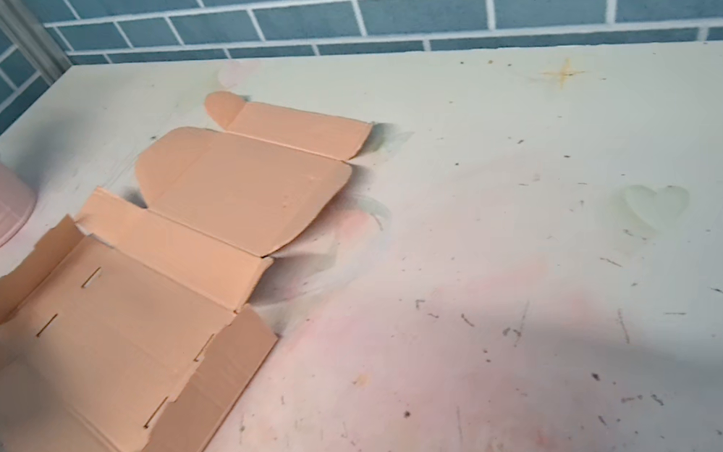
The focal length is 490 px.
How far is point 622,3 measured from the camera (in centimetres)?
37.6

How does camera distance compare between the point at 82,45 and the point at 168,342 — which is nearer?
the point at 168,342

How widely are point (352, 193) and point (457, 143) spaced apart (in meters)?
0.087

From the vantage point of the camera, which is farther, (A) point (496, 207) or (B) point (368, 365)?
(A) point (496, 207)

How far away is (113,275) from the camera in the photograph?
1.311 feet

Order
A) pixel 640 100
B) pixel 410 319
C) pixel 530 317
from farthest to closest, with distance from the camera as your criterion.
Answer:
pixel 640 100 > pixel 410 319 > pixel 530 317

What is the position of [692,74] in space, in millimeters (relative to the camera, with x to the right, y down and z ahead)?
(231, -98, 344)

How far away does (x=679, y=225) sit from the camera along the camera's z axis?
0.277 metres

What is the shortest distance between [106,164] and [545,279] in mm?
444

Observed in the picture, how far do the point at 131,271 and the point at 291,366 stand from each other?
7.07 inches

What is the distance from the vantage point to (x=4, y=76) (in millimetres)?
686

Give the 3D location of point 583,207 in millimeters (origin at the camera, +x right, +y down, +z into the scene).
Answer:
(138, -10, 303)

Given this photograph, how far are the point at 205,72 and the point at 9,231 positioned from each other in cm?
25.3

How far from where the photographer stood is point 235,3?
0.530m

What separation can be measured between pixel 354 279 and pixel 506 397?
0.118 m

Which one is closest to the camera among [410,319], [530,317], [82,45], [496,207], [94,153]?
[530,317]

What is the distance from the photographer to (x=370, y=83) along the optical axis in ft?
1.495

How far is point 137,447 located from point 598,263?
290 millimetres

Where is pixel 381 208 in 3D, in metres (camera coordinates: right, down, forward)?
(0.015, -0.011, 0.355)

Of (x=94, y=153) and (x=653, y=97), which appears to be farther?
(x=94, y=153)

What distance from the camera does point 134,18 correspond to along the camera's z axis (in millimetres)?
612

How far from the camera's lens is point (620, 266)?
272 millimetres

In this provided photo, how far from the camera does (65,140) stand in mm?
571
